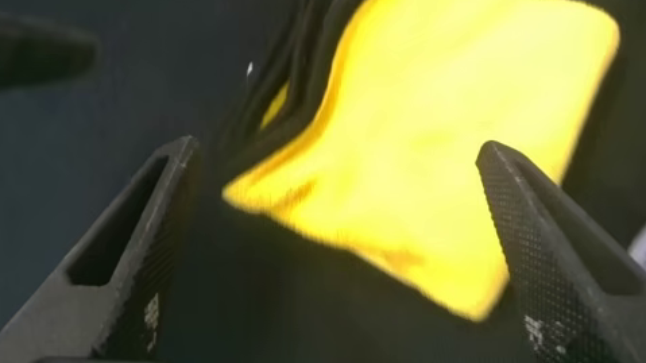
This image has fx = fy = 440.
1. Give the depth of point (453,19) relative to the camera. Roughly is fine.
Depth: 19 cm.
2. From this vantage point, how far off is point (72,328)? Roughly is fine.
Maybe 7 cm.
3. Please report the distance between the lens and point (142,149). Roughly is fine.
27 cm or so.
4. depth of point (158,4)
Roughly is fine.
About 30 cm.
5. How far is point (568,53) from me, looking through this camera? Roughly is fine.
Somewhere near 18 cm.
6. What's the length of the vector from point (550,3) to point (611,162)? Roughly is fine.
Approximately 8 cm.
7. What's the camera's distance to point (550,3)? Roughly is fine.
That's 18 cm.
